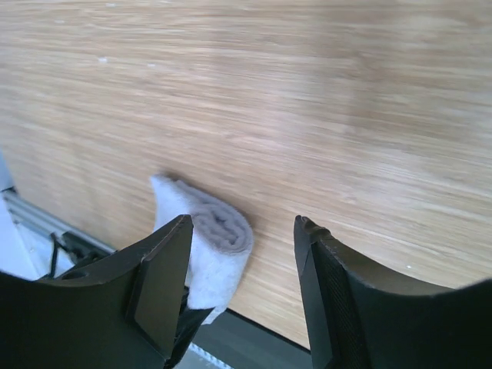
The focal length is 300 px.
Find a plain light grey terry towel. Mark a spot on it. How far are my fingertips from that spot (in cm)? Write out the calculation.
Where the fingertips would meet: at (241, 220), depth ≈ 14.9 cm
Plain light grey terry towel: at (223, 234), depth ≈ 25.8 cm
Ahead = object depth − fingertip depth = 25.8 − 14.9 = 10.9 cm
Right of the fingertips ≈ -1.8 cm
Down from the fingertips ≈ 2.5 cm
Straight-line distance = √(ahead² + right² + down²) = √(10.9² + (-1.8)² + 2.5²) = 11.3 cm
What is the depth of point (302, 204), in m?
0.239
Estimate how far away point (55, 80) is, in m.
0.342
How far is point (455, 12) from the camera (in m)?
0.145
